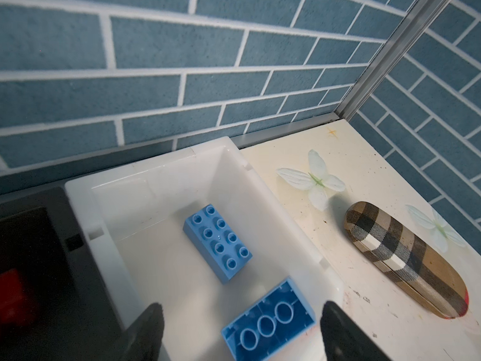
1. How should the gripper move laterally to back off from the black container at pixel <12, 218>: to the right or to the left?
right
2. Compared to the black container at pixel <12, 218>, is the back white container at pixel <146, 164> more to the left or to the right in this photo?
right
3. If the gripper travels 10 cm the way it's pointing, do its fingertips pass the point level with the back white container at pixel <146, 164>?
yes
